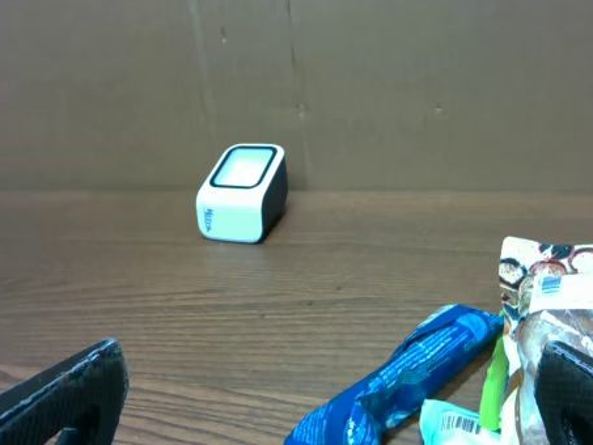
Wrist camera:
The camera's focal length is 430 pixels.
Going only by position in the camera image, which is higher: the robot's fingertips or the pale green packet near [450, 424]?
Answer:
the robot's fingertips
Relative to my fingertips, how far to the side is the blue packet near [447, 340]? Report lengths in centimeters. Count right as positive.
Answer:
8.2
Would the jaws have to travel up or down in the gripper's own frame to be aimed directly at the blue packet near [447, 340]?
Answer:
down
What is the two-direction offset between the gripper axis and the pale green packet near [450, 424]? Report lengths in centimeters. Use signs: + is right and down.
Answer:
(7.5, 15.8)
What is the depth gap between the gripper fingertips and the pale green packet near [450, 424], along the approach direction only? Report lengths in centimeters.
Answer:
11.0
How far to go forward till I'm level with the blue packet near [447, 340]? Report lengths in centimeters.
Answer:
16.1
